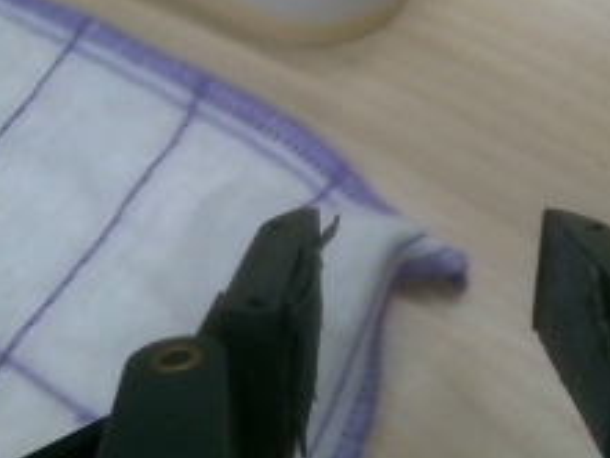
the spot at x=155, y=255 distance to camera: 16 centimetres
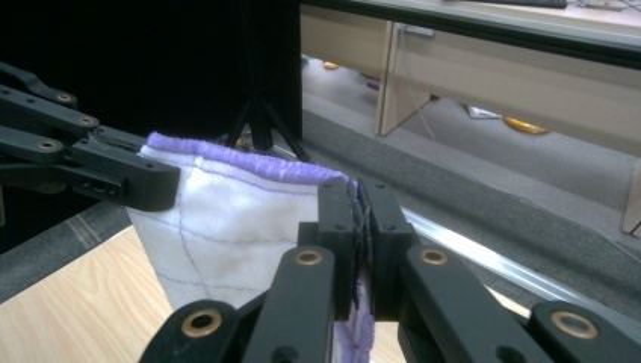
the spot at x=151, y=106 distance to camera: 125 centimetres
